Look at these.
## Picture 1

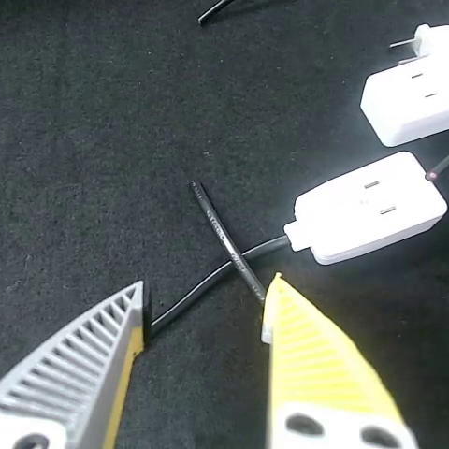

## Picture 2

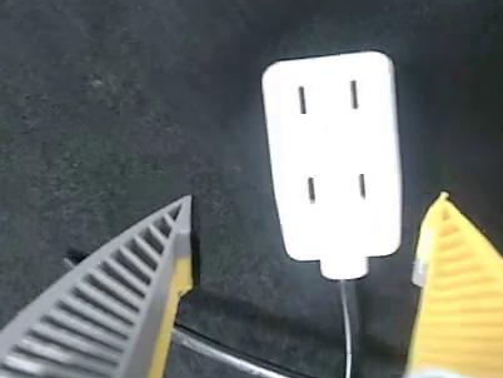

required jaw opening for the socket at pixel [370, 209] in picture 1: 3.1 cm.
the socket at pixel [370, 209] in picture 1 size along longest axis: 5.7 cm.
